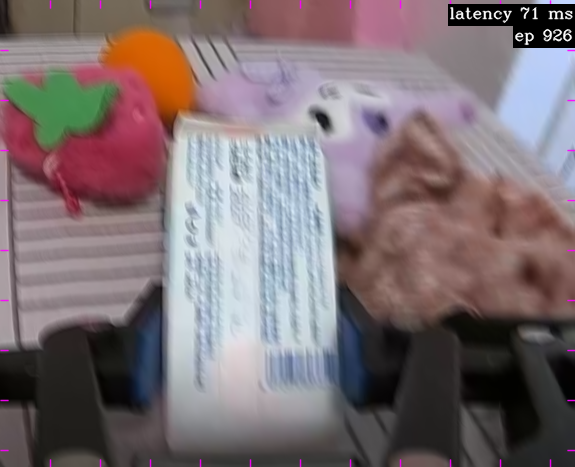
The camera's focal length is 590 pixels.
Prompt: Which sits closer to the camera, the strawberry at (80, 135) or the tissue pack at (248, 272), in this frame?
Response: The tissue pack sits closer.

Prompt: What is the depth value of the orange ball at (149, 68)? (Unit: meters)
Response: The camera is 0.235 m from the orange ball at (149, 68).

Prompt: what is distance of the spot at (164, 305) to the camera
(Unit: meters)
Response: Somewhere near 0.139 m.

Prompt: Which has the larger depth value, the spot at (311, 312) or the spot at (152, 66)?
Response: That would be the spot at (152, 66).

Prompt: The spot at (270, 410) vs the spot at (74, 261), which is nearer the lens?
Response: That's the spot at (270, 410).

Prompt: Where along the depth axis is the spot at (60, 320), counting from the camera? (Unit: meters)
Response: 0.168 m, roughly.

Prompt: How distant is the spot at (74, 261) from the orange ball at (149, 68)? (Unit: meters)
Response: Estimated: 0.094 m.

